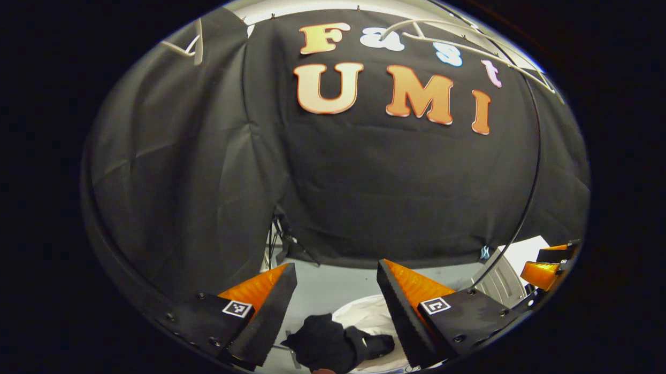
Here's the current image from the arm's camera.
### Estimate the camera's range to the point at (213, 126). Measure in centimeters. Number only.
56

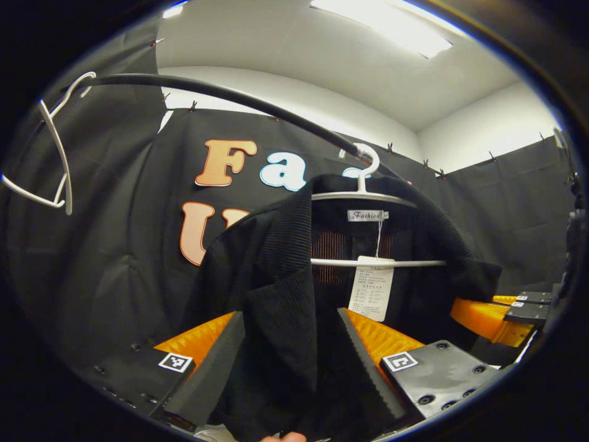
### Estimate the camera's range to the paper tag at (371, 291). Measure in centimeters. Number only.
21

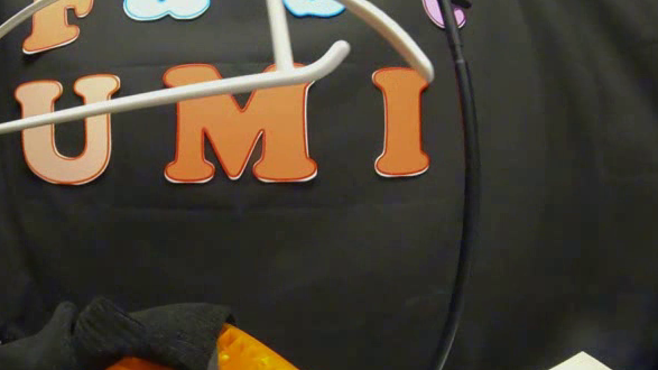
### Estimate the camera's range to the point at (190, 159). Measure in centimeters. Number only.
84

